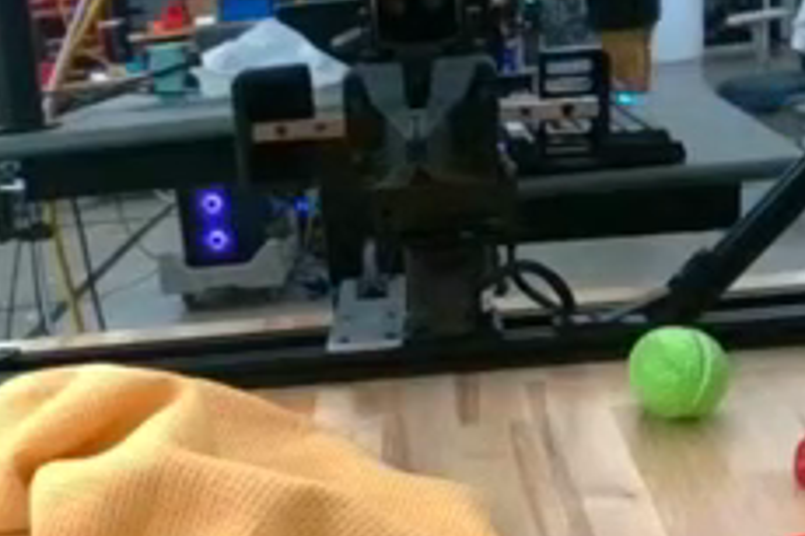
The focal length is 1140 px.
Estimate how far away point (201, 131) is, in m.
1.093
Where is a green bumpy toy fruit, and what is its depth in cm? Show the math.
Position in the image: (680, 369)
Edge pixels: (631, 373), (729, 373)
Size in pixels = 729 − 631 = 98 px
Physical size ≈ 5.2 cm
Depth = focal length × physical size / size in pixels = 1140 × 5.2 / 98 = 60.5 cm
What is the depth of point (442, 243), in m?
0.733
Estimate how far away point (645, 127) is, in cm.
105.7
